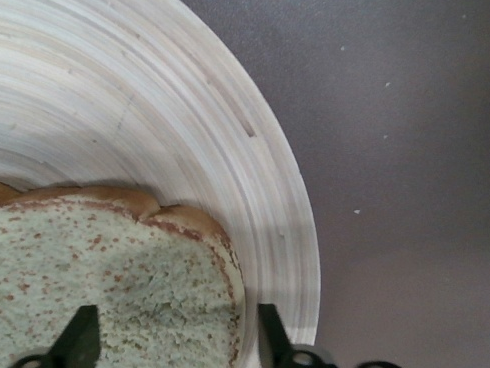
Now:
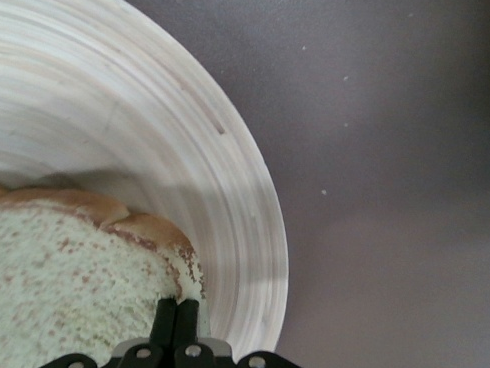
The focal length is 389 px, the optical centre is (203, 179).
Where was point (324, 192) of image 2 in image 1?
[357, 212]
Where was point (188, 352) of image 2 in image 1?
on the gripper
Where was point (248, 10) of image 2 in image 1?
[282, 4]
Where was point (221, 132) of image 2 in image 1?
[251, 134]
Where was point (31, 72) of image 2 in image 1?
[37, 58]
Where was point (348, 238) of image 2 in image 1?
[381, 265]
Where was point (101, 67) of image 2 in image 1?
[117, 54]
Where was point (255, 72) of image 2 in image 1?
[287, 73]
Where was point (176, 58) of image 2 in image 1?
[204, 45]
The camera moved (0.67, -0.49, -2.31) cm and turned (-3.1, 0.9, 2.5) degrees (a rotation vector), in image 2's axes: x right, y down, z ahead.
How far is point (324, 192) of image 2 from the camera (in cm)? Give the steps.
Same point in image 1: (357, 212)
Lens distortion: small
Corrected for the turn = (357, 212) rotated by (3.1, -0.9, -2.5) degrees = (350, 184)
Parallax in x = 350 − 324 = 26 px
Pixels from centre = 350 − 203 = 147 px
Depth = (focal length × move right − pixels from centre × move ahead) / parallax = (389 × 0.67 − 147 × (-2.31)) / 26 = (260.63 − (-339.57)) / 26 = 600.2 / 26 = 23.1 cm
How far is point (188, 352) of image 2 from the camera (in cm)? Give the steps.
Same point in image 1: it moves with the camera, so can't triangulate
Estimated depth ≈ 11.6 cm
